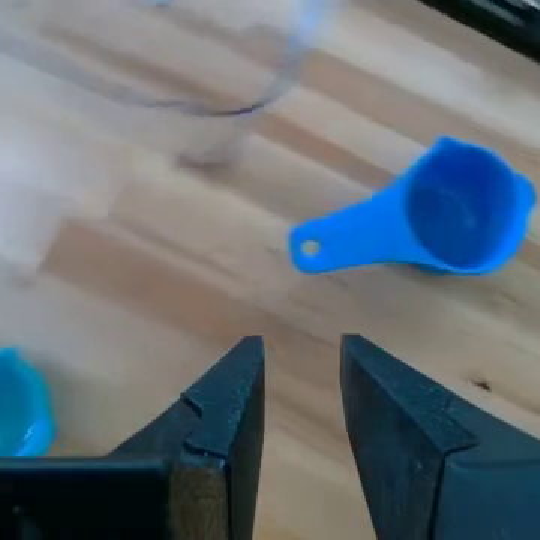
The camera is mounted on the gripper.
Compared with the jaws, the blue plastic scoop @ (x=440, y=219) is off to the right.
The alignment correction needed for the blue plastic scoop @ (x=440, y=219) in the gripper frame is 10.7 cm to the right and 2.5 cm down.
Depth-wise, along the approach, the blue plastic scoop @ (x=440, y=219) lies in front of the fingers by 21.8 cm.
